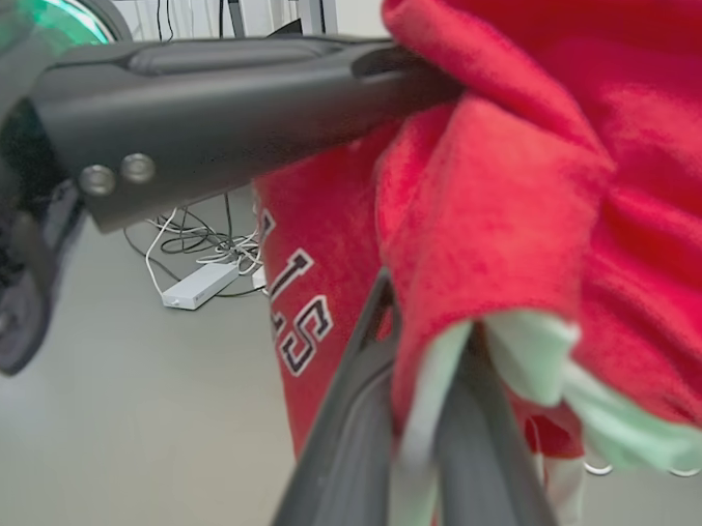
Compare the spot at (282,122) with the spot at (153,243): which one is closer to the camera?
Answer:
The spot at (282,122)
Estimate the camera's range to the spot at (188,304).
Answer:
1.300 m
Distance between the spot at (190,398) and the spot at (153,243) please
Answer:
0.846 m
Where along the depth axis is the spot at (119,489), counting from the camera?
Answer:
0.825 m
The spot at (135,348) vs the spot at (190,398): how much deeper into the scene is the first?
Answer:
0.189 m
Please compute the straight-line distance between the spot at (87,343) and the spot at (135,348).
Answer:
0.135 m
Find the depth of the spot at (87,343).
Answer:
1.240 m
